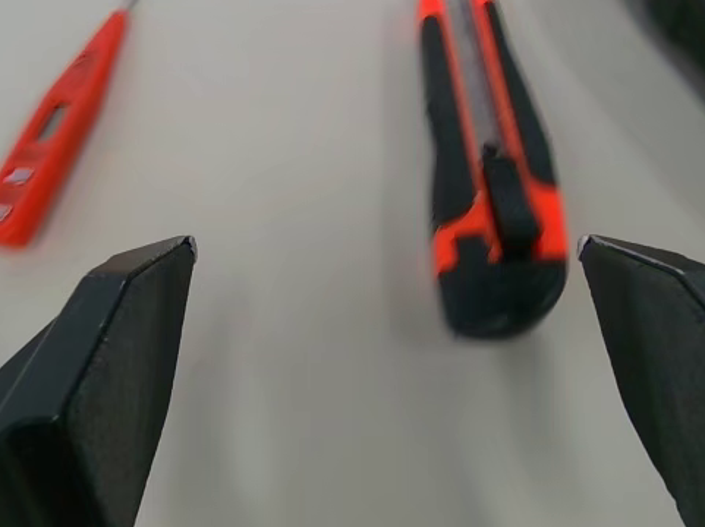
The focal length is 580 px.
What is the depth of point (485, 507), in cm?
13.4
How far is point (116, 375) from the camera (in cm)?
6.8
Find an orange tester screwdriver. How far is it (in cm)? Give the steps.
Position in the image: (9, 217)
Endpoints: (41, 101), (90, 130)
Apparent size = √((90 − 41)² + (130 − 101)²) = 57 px
Physical size ≈ 1.8 cm
Distance from the camera = focal length × physical size / apparent size = 580 × 1.8 / 57 = 18.3 cm
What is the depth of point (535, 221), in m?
0.155
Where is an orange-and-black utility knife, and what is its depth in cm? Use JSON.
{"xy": [500, 240], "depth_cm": 15.4}
